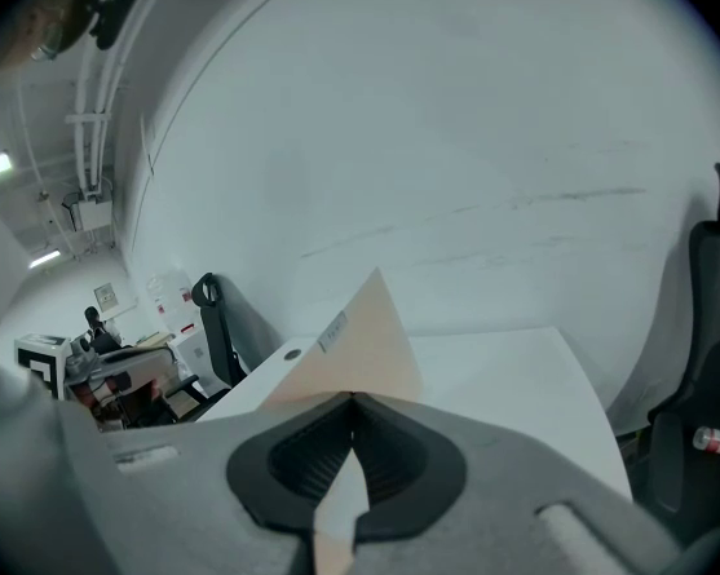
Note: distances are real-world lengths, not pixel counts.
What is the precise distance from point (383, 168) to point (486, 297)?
42.1 cm

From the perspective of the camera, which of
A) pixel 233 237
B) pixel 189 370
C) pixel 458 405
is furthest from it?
pixel 189 370

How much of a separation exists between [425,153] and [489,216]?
0.685ft

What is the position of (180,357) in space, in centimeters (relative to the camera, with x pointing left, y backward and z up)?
(122.2, -98.4, -47.5)

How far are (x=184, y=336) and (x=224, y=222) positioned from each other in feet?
2.974

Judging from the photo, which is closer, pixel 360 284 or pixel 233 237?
pixel 360 284

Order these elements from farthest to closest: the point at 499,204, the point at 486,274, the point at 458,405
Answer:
1. the point at 486,274
2. the point at 499,204
3. the point at 458,405

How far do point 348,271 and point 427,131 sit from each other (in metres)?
0.434

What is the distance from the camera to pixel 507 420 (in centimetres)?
24.5

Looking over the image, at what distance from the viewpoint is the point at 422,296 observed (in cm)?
52.4

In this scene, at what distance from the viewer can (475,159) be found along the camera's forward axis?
0.361 metres

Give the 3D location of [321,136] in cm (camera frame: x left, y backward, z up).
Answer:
(10.7, -46.7, 43.2)

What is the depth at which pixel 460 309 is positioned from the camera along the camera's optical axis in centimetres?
49.0

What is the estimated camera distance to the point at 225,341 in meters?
0.768

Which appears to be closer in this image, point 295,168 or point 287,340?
point 295,168

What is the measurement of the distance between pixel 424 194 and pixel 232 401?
0.799 meters

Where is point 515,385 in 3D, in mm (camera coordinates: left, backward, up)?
(-301, -296, -188)

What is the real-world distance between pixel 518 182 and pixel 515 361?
394 mm

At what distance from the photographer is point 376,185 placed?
1.543 ft

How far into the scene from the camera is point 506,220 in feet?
1.243

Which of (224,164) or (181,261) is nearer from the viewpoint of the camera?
(224,164)

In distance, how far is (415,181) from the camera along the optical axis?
43.1 cm

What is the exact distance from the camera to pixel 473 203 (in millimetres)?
397
